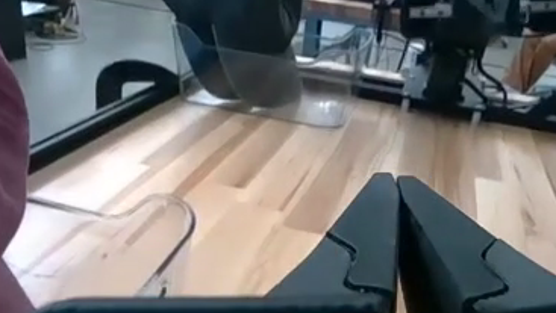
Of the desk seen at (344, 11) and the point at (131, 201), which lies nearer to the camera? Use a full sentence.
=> The nearer to the camera, of the desk seen at (344, 11) and the point at (131, 201), is the point at (131, 201).
